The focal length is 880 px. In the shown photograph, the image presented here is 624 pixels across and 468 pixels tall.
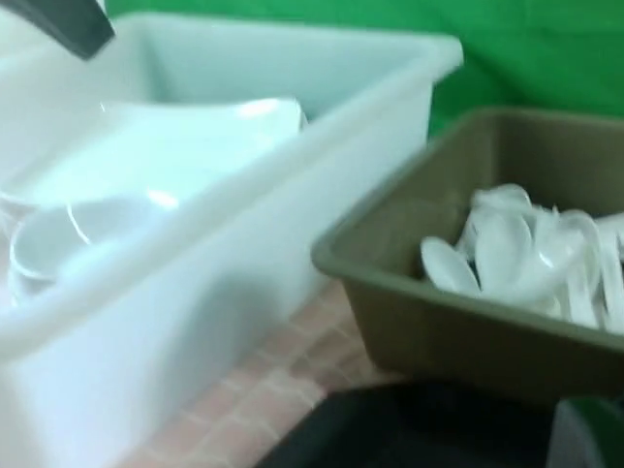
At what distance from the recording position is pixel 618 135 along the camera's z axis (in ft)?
2.317

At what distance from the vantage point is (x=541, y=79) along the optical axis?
75.5 cm

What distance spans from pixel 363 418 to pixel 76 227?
0.907 feet

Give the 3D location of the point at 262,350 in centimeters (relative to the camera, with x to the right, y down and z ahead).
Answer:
(-3.6, 8.3, 62.4)

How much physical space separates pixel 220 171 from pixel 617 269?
0.354 meters

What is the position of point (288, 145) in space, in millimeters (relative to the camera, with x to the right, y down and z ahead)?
(-16, -60, 595)

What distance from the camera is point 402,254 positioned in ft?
2.134

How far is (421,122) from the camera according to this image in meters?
0.740

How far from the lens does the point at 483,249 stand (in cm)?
66.1

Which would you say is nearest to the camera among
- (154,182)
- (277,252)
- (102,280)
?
(102,280)

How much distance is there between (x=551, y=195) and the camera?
0.752 meters

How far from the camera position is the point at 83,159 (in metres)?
0.862

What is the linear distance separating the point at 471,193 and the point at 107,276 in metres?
0.360

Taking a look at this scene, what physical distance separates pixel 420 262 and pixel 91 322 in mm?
280

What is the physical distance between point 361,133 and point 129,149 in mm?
301

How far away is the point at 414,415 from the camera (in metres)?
0.541

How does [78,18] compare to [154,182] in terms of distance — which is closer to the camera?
[78,18]

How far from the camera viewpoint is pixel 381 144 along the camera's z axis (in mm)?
695

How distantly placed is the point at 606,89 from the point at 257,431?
0.405m

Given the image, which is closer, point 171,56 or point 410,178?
point 410,178

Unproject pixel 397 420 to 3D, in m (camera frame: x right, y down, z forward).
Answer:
(0.052, 0.113, 0.536)

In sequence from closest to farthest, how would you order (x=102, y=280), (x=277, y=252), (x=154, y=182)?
1. (x=102, y=280)
2. (x=277, y=252)
3. (x=154, y=182)
